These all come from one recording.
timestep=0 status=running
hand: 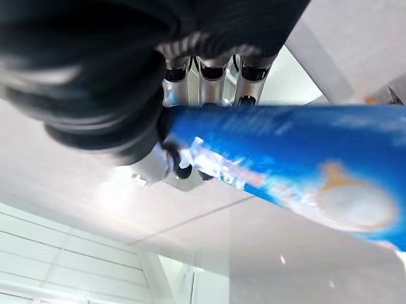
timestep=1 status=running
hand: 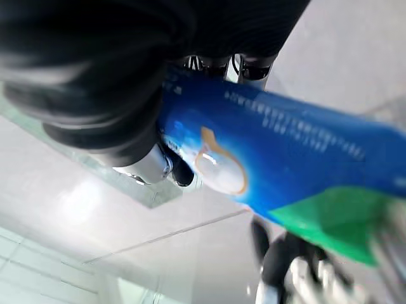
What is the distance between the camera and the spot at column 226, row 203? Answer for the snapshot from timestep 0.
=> 87.8 centimetres
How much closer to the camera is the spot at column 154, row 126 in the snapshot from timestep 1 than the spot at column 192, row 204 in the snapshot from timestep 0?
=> 83.3 centimetres
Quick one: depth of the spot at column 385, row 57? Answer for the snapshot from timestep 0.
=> 39.9 centimetres
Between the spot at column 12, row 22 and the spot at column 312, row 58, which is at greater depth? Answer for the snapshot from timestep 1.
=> The spot at column 312, row 58
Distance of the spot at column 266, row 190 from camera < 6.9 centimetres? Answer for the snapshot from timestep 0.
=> No
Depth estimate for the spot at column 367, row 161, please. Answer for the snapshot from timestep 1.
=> 8.9 centimetres
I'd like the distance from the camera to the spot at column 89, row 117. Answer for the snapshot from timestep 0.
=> 5.4 centimetres
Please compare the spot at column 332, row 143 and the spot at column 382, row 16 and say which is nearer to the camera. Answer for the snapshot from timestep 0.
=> The spot at column 332, row 143
